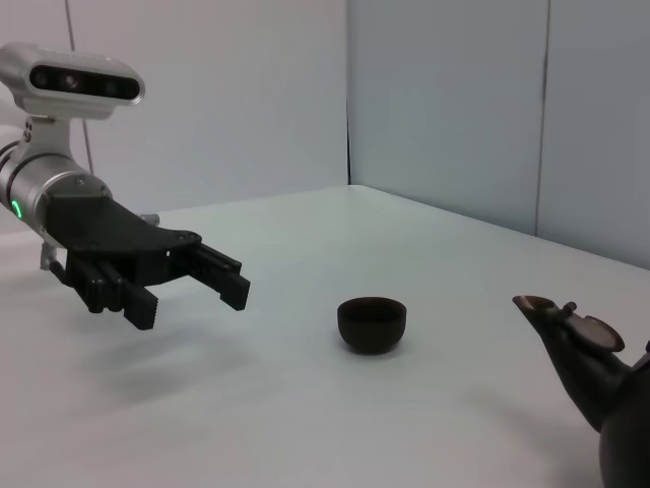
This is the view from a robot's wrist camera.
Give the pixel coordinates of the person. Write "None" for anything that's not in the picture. None
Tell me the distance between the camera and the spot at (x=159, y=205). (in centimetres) By my estimate, the spot at (x=159, y=205) is 87 centimetres from the camera.
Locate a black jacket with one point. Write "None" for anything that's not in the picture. None
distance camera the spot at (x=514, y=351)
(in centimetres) The depth of the spot at (x=514, y=351) is 45 centimetres.
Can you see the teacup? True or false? true
